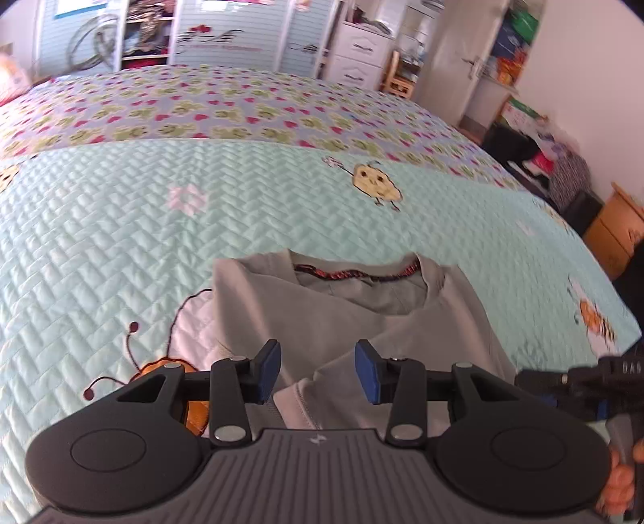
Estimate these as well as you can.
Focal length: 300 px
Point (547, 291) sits 13.7 inches from the camera.
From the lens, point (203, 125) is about 18.1 inches away.
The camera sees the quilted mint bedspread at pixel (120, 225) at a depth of 9.5 inches.
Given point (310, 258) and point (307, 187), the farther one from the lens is point (307, 187).
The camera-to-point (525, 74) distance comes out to 58.1 inches.
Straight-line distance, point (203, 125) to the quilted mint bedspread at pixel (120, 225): 12.1 inches.
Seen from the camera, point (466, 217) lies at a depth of 16.9 inches.
